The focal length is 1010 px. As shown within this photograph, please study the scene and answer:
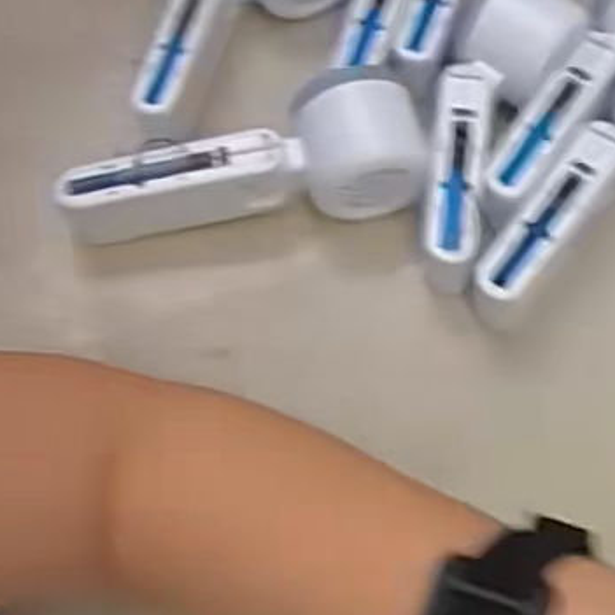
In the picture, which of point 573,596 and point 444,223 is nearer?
point 573,596

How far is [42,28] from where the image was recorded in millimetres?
535

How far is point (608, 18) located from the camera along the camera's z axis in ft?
1.59

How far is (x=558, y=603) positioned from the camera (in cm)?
27.8

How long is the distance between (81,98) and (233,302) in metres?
0.14

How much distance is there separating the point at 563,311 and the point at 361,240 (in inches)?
3.93

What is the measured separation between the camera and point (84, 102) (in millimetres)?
521

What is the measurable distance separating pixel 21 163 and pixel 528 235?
25.3 centimetres

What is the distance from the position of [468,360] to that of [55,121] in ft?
0.79

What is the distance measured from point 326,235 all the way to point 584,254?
12.2 cm

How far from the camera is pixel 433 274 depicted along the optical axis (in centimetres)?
47.6

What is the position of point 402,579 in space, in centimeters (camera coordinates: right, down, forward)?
(2.9, 8.2, 31.5)

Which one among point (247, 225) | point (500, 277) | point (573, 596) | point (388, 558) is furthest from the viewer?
point (247, 225)

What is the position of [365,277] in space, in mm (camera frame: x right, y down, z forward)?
(27, -14, 475)

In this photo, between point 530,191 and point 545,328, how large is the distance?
0.07 m

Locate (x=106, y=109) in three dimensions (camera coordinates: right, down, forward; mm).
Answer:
(-104, -102, 519)

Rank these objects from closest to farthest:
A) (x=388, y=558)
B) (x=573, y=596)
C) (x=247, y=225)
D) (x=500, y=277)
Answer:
1. (x=573, y=596)
2. (x=388, y=558)
3. (x=500, y=277)
4. (x=247, y=225)

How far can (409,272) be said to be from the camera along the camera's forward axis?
477mm

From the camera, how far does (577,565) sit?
0.29 m

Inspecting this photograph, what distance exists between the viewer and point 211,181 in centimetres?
45.6

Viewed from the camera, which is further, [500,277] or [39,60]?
[39,60]

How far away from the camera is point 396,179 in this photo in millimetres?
453
